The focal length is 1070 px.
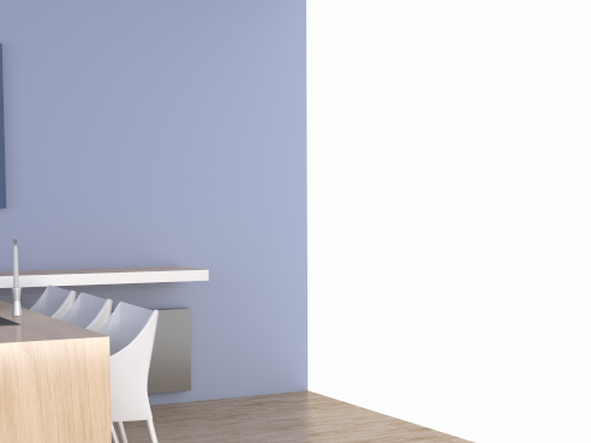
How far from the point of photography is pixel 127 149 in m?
6.36

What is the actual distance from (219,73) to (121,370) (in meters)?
2.95

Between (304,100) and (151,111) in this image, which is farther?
(304,100)

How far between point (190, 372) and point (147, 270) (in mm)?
799

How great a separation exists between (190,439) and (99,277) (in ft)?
3.42

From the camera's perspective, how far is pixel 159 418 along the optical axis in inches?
237

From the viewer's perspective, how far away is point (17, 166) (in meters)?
6.06

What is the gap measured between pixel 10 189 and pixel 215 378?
5.59 ft

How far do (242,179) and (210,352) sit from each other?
3.60ft

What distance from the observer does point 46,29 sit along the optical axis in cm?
614

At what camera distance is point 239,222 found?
669 cm

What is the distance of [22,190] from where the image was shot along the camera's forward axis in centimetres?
608

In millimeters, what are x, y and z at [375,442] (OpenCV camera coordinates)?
(405, 1121, 5337)

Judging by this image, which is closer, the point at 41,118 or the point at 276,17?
the point at 41,118

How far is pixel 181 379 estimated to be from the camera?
6435mm

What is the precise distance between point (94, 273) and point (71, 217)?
0.53 m

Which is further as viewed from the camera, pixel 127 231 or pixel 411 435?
pixel 127 231

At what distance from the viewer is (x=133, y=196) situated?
6380 mm

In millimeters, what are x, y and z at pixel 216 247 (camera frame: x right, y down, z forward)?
(-488, 166, 6625)

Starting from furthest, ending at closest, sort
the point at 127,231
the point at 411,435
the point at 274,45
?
the point at 274,45, the point at 127,231, the point at 411,435

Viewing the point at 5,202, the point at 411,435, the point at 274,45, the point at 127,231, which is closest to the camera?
the point at 411,435

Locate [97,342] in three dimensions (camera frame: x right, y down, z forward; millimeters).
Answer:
(-719, 443, 3874)

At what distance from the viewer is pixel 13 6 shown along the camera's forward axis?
6056 millimetres
